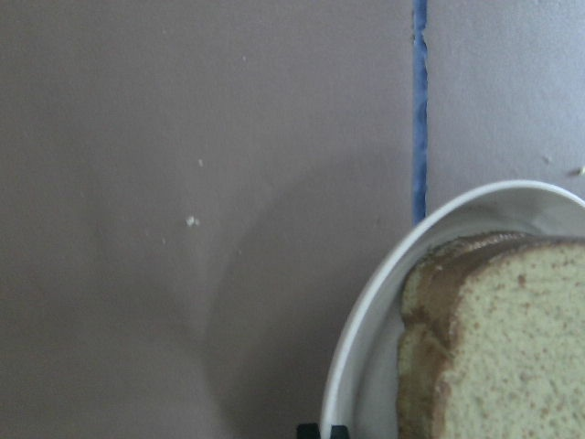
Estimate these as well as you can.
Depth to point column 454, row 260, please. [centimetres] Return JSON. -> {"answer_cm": 16.4}
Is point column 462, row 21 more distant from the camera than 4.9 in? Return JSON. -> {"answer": true}
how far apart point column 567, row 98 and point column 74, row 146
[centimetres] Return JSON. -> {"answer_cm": 30.2}
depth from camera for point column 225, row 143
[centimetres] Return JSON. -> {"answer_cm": 18.7}
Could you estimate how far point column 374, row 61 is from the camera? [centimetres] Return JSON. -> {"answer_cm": 22.0}
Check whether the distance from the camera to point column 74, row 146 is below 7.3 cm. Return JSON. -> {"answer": false}
